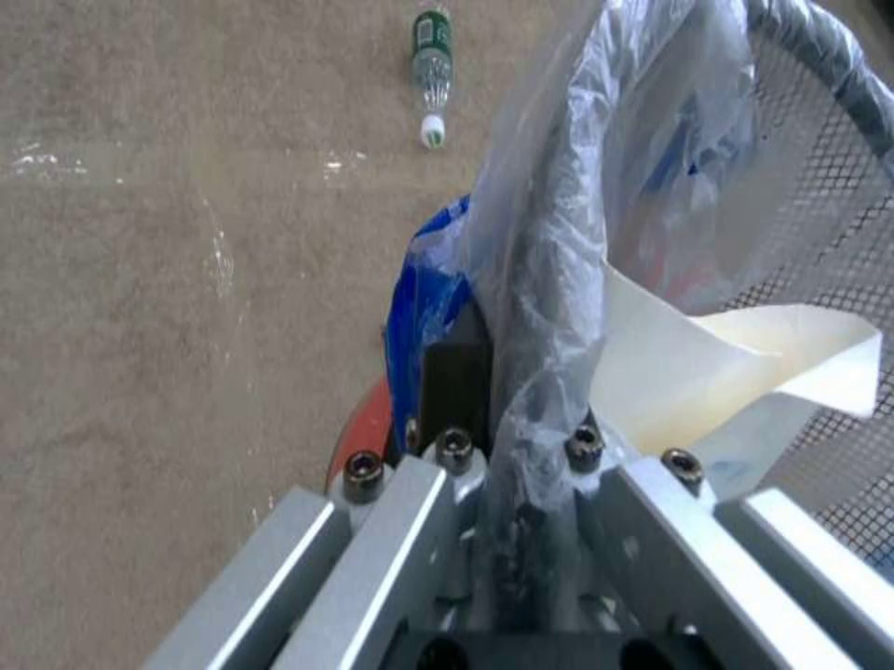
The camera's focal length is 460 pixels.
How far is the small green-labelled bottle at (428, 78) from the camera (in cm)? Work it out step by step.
Actual size ≈ 5.4 cm
Opposite edges: (413, 78), (452, 78)
Apparent size = 452 - 413 = 39 px
Distance = focal length · actual size / apparent size = 460 · 5.4 / 39 = 63.7 cm
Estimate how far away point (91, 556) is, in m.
0.360
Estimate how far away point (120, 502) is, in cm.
37.8
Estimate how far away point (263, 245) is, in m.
0.503
